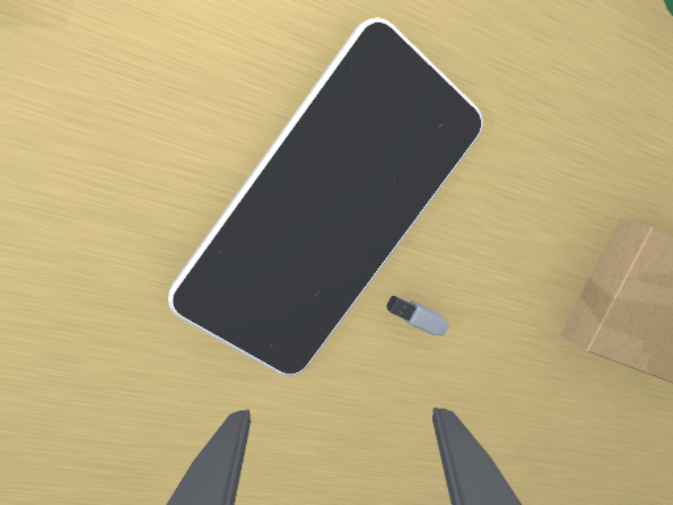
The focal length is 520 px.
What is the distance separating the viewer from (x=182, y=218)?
228mm

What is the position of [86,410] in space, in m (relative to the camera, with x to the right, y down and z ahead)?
(-0.116, 0.073, 0.239)

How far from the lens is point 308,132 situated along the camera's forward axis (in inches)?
8.86

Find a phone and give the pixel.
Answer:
(327, 201)

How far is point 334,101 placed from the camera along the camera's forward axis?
225 millimetres

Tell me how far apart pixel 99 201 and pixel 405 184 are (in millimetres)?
135

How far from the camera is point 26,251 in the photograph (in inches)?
8.45

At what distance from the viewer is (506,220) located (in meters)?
0.274

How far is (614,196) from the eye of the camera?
0.289 metres

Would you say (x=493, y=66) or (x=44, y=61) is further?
(x=493, y=66)

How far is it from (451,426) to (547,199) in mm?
193

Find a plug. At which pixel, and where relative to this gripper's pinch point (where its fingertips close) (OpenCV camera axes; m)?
(418, 316), offset (0.040, -0.007, 0.134)

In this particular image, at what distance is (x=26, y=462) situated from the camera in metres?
0.238

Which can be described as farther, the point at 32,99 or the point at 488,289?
the point at 488,289

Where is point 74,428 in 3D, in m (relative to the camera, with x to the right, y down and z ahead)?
(-0.121, 0.081, 0.240)

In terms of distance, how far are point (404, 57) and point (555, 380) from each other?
211 millimetres

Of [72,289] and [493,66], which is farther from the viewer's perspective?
[493,66]

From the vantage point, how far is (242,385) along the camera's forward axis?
257 mm

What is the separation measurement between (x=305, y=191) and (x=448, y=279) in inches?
3.71
